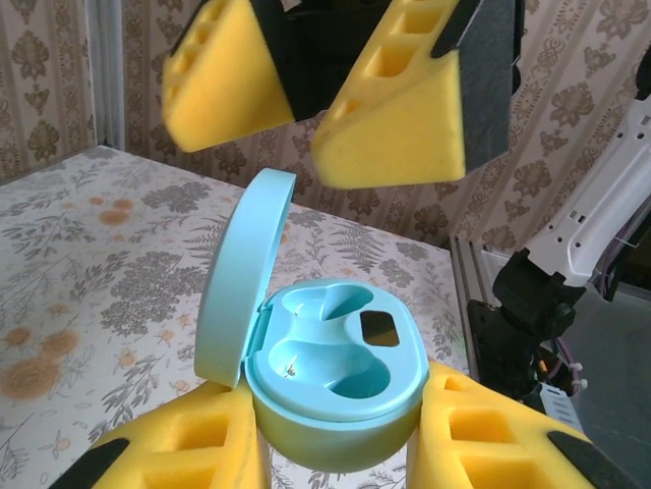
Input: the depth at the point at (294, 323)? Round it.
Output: Roughly 0.10 m
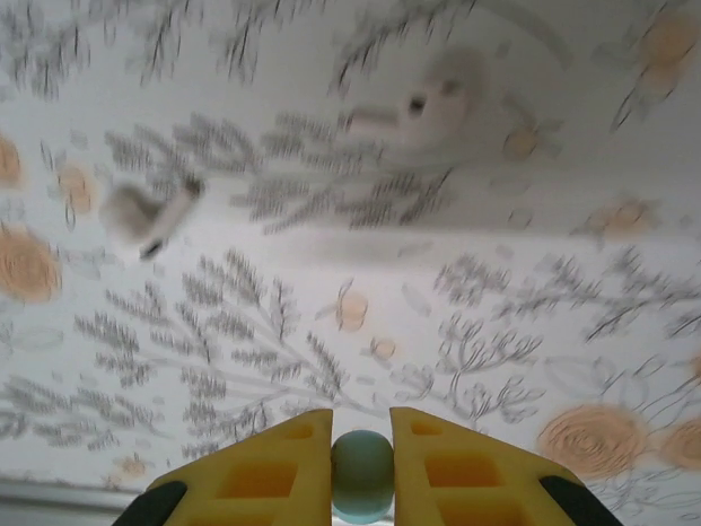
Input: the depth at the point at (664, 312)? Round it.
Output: Roughly 0.14 m
